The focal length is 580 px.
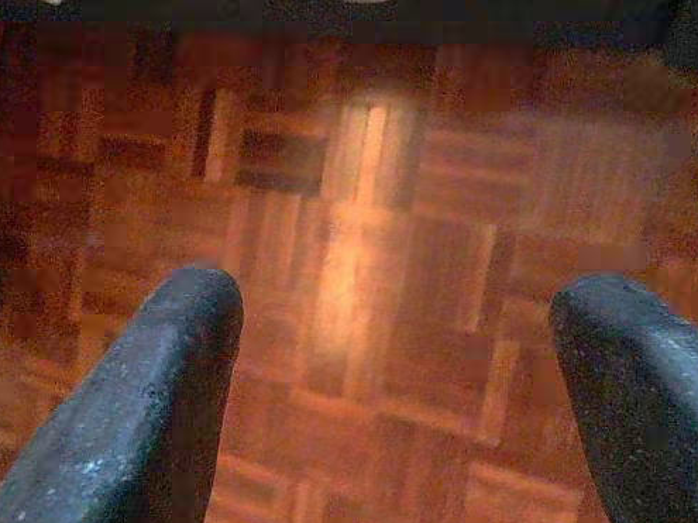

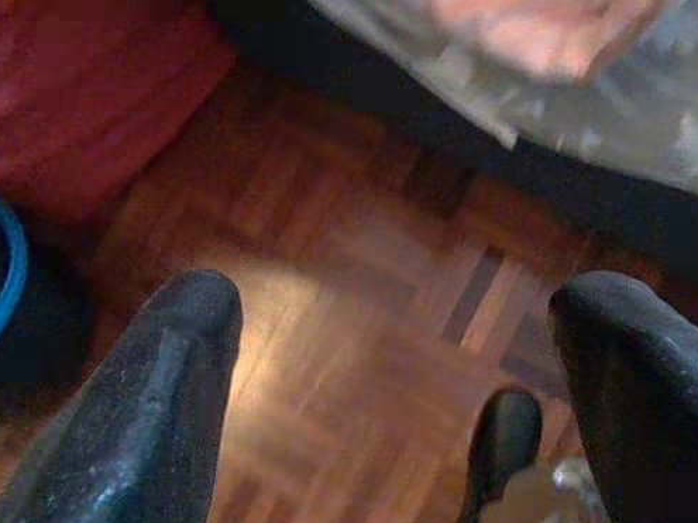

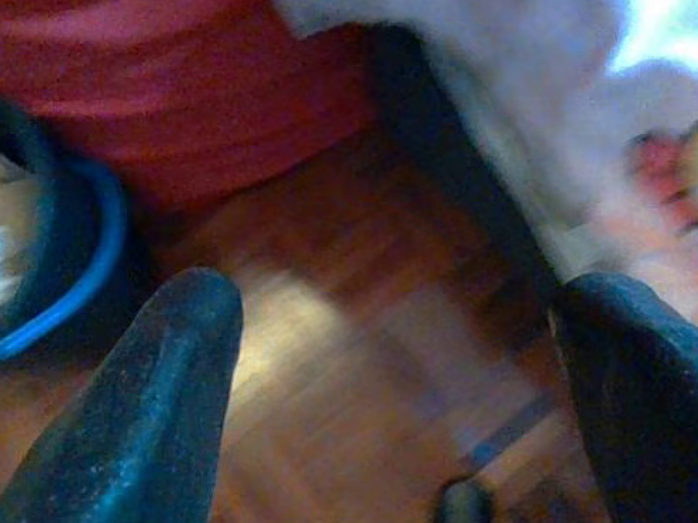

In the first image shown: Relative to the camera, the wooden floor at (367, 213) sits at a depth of 712 millimetres.
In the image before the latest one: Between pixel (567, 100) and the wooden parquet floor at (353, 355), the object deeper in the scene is the wooden parquet floor at (353, 355).
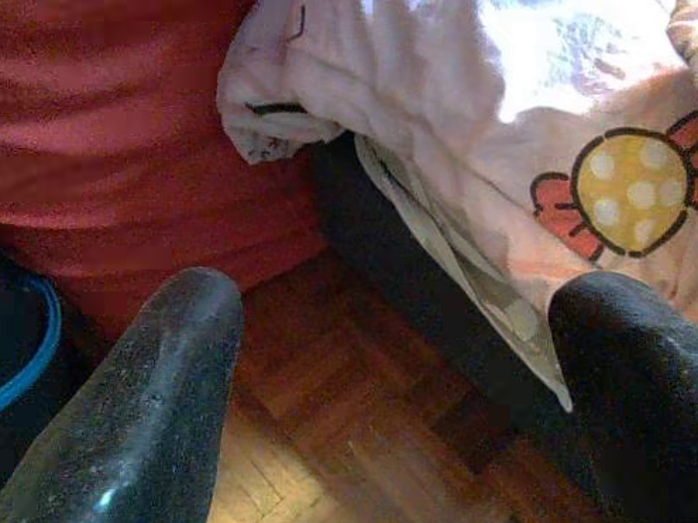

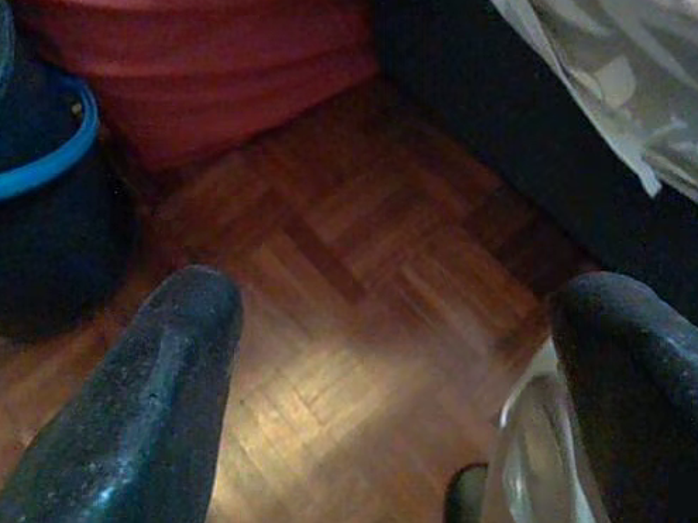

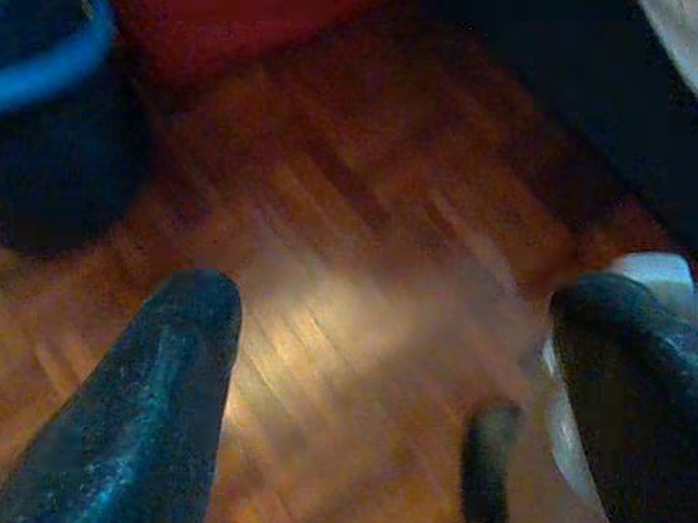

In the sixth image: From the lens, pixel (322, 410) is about 543 millimetres away.
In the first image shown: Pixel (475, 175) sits 665 millimetres from the camera.
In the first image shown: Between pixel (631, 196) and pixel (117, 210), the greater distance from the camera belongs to pixel (117, 210).
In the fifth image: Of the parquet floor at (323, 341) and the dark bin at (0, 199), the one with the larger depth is the parquet floor.
